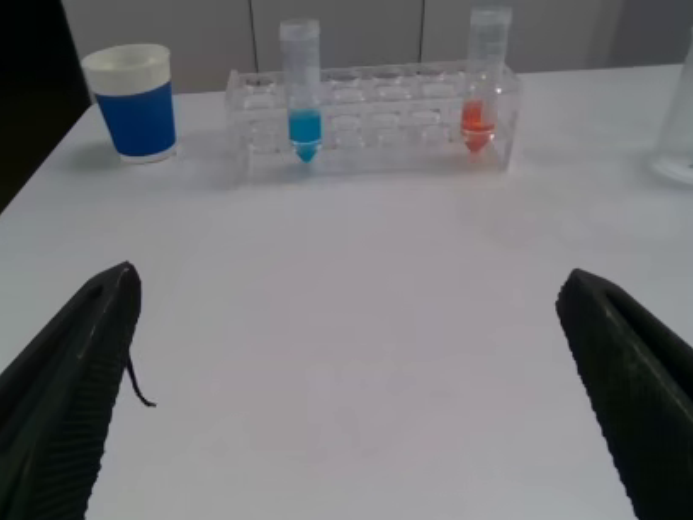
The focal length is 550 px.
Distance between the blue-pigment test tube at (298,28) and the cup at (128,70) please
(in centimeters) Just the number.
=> 14.9
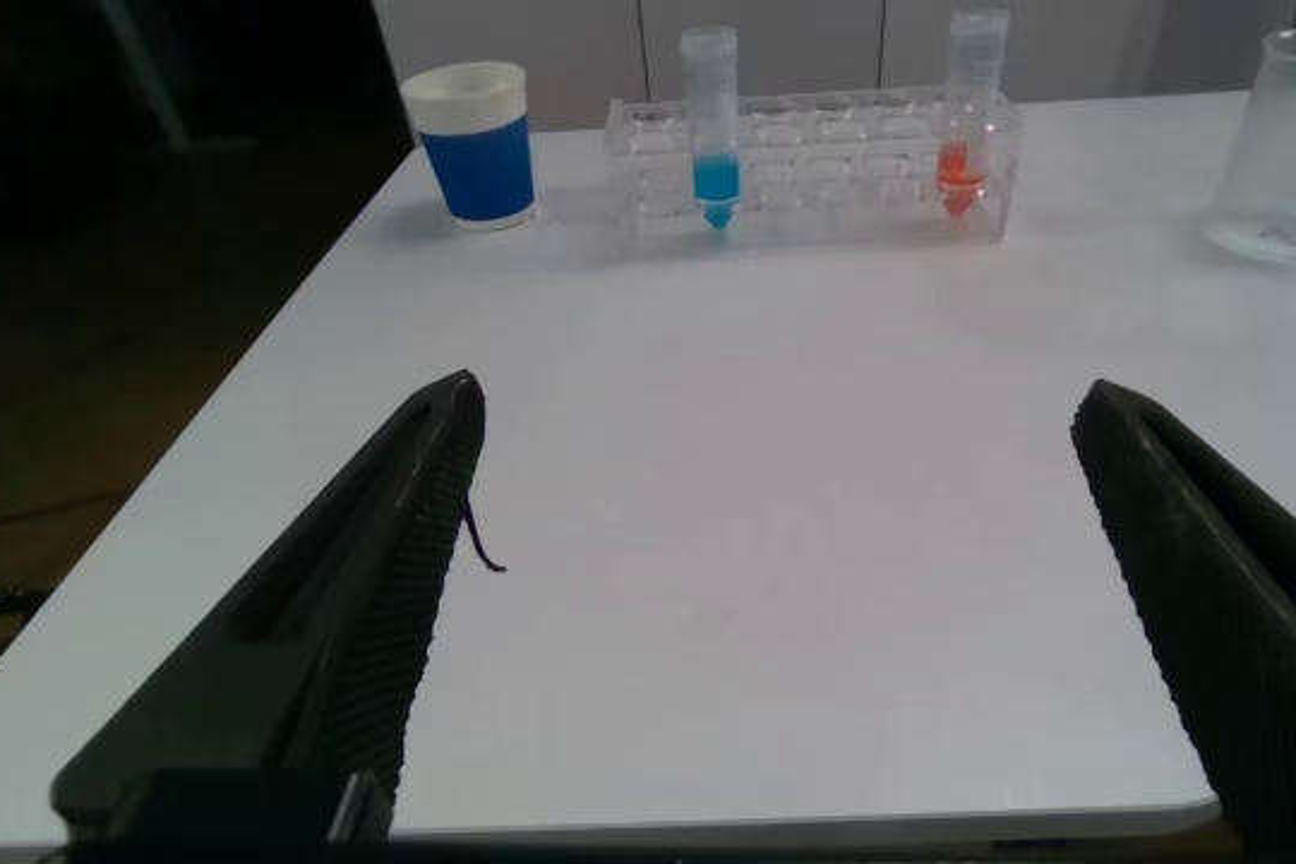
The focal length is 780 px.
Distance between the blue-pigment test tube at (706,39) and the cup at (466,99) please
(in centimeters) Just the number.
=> 14.9
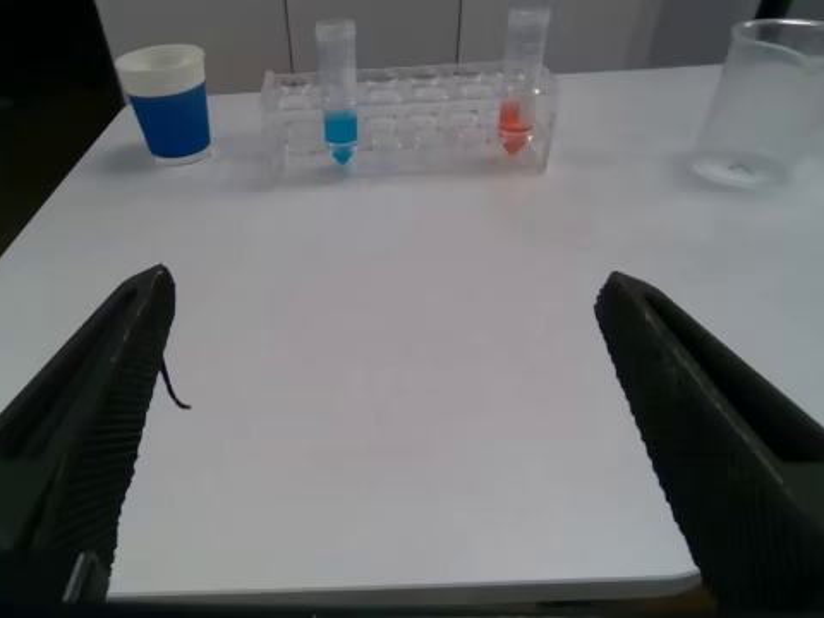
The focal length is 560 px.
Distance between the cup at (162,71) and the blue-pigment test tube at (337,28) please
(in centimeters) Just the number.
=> 15.2
